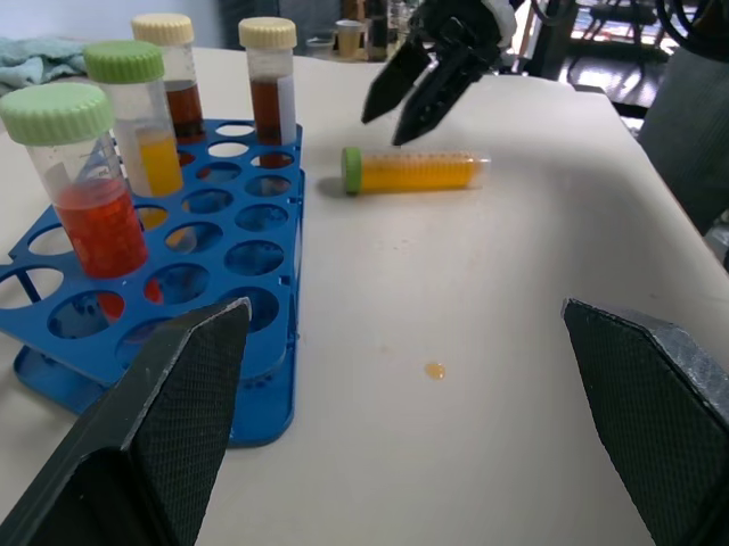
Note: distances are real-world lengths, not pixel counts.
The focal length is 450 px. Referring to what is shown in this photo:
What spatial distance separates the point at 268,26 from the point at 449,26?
4.75 inches

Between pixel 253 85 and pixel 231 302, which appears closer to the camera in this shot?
pixel 231 302

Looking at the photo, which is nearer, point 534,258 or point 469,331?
point 469,331

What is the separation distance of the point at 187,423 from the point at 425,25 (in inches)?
12.17

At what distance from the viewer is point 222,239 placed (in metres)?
0.22

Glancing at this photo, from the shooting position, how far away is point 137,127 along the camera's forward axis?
8.77 inches

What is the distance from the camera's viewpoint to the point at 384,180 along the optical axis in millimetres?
344

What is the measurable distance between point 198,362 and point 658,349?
7.4cm

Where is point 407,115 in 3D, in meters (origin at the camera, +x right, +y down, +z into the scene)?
(0.031, -0.115, 0.321)

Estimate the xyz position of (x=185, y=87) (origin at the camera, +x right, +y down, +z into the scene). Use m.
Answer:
(-0.115, -0.122, 0.286)

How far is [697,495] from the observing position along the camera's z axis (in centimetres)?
6.1

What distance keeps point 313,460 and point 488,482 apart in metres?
0.07

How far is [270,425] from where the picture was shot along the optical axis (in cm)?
18.6

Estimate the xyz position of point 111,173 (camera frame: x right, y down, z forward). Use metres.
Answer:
(-0.099, -0.040, 0.174)

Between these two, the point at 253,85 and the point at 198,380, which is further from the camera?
the point at 253,85

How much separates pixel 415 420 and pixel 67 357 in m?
0.14

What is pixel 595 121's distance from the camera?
1.720 feet

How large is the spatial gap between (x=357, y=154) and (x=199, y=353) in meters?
0.28

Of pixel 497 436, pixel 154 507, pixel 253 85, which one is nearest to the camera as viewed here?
pixel 154 507

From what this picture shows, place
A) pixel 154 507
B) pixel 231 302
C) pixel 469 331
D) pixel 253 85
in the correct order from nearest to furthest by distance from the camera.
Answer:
pixel 154 507 → pixel 231 302 → pixel 469 331 → pixel 253 85

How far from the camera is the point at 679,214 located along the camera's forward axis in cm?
35.2

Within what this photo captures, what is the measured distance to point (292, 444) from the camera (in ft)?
0.61

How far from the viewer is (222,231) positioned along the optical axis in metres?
0.23
